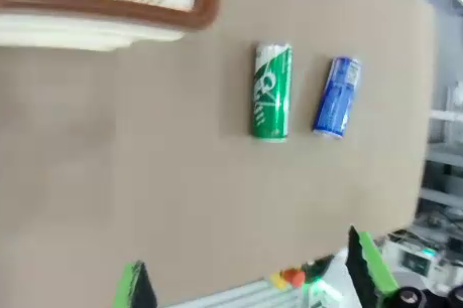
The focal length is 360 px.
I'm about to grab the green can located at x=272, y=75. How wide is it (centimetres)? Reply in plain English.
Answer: 5.0 centimeters
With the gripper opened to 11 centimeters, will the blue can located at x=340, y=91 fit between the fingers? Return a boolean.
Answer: true
